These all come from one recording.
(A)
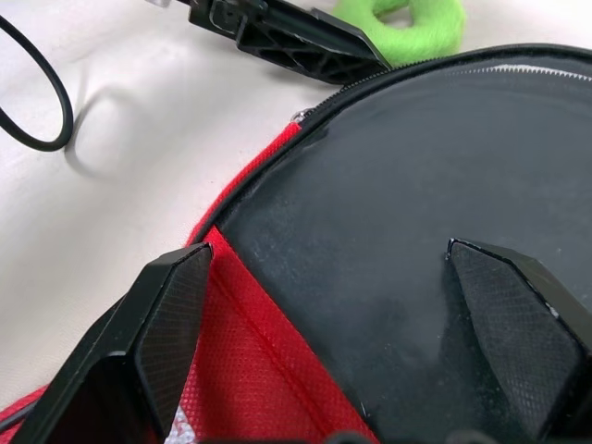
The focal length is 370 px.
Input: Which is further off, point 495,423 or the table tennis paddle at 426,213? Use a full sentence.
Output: Looking at point 495,423 and the table tennis paddle at 426,213, the one further back is the table tennis paddle at 426,213.
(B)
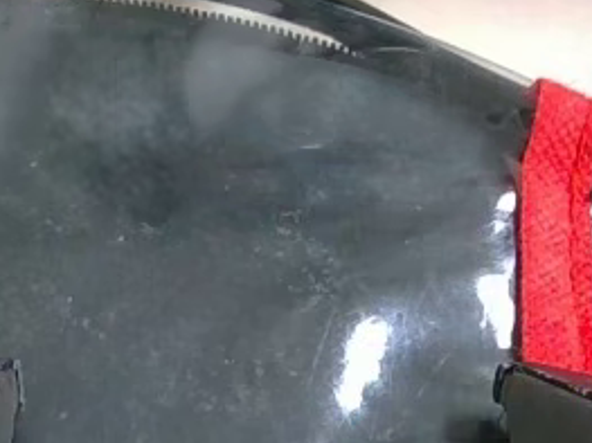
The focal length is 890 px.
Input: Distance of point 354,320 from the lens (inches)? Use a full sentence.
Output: Point 354,320 lies at roughly 4.7 inches from the camera.
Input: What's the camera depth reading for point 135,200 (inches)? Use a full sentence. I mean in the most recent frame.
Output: The distance from the camera to point 135,200 is 5.1 inches.
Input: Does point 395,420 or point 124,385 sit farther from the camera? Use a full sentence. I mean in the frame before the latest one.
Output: Of point 395,420 and point 124,385, the one with the larger depth is point 395,420.
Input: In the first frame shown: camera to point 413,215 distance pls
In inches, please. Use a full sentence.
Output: Relative to the camera, point 413,215 sits at a depth of 4.4 inches.
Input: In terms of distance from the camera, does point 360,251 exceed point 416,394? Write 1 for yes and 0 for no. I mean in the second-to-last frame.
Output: 1
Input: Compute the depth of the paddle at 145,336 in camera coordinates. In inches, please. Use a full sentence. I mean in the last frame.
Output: Along the camera's viewing axis, the paddle at 145,336 is 4.5 inches out.
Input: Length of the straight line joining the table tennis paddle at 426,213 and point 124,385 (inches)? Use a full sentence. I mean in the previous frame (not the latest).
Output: The segment joining the table tennis paddle at 426,213 and point 124,385 has a length of 3.6 inches.
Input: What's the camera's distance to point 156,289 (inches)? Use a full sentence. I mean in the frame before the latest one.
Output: Point 156,289 sits 2.8 inches from the camera.
